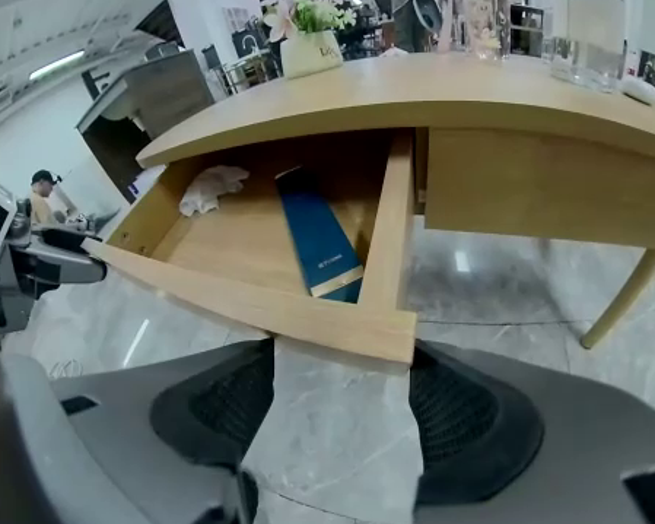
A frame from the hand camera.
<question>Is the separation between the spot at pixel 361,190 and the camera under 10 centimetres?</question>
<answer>Nope.</answer>
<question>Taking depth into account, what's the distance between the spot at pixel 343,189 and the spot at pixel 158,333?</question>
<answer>Straight line: 76.3 centimetres.</answer>
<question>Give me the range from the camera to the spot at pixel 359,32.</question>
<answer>229.2 centimetres from the camera.</answer>
